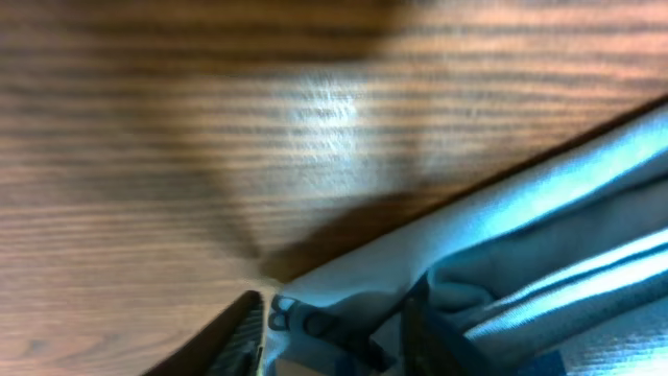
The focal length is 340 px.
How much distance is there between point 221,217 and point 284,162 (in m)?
0.026

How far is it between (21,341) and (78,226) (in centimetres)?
10.4

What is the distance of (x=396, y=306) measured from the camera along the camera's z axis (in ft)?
0.324

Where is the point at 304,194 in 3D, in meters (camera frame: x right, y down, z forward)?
(-0.007, 0.001, 0.082)

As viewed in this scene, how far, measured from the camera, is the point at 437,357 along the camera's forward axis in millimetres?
65

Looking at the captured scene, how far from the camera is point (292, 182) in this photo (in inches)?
3.09

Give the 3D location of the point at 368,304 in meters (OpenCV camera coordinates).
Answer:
(0.010, 0.034, 0.098)

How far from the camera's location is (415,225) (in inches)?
3.48

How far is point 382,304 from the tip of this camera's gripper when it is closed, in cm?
1.5

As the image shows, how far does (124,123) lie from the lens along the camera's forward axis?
0.210 feet

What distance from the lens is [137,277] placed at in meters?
0.108

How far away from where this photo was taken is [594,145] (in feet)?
0.238

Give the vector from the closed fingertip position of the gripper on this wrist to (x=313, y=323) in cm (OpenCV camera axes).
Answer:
(-0.6, 0.7, 0.8)

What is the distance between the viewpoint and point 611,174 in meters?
0.074

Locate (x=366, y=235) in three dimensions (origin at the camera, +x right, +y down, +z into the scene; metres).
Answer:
(0.009, 0.013, 0.096)

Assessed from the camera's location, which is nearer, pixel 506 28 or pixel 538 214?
pixel 506 28

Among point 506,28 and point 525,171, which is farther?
point 525,171

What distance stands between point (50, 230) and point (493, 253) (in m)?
0.116

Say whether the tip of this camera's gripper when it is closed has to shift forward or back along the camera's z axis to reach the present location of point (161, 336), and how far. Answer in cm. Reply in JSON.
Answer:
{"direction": "forward", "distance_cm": 5.3}

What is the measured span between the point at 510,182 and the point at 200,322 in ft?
0.412

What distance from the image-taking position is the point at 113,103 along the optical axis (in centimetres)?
6.1

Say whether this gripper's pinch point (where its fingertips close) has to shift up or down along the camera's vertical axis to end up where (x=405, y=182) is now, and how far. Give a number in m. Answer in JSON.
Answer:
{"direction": "up", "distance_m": 0.035}

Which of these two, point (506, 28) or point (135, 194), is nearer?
point (506, 28)

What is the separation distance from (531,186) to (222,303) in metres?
0.108
